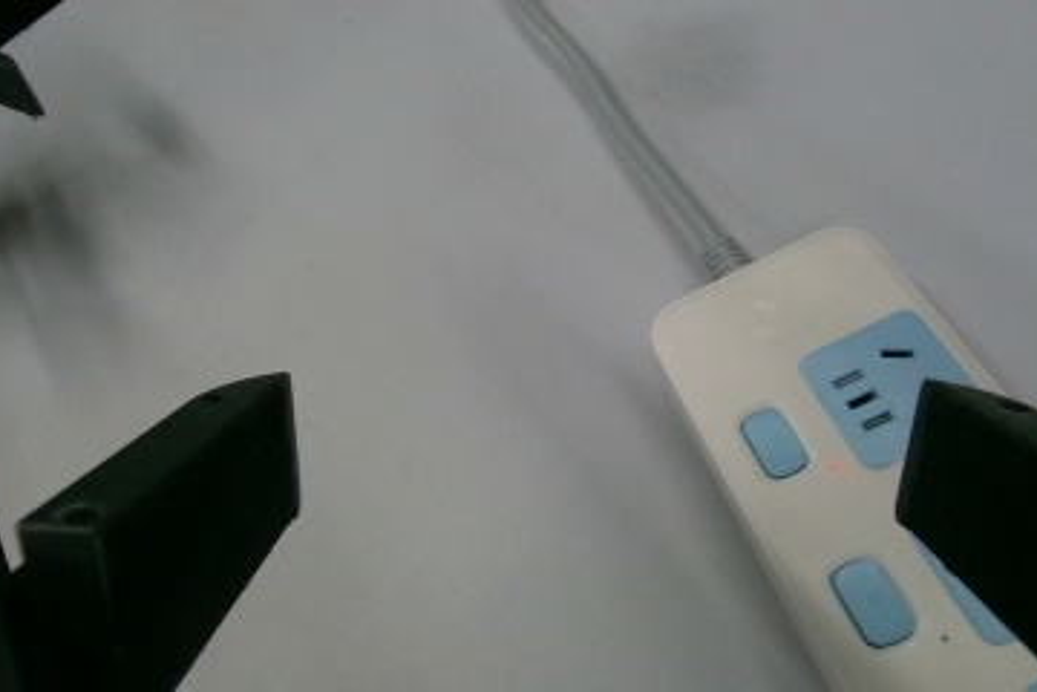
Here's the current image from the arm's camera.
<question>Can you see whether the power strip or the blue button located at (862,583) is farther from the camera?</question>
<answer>Checking the power strip against the blue button located at (862,583), the farther from the camera turns out to be the power strip.</answer>
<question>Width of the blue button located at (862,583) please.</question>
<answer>To grasp the blue button located at (862,583), the gripper must open about 1.2 cm.</answer>
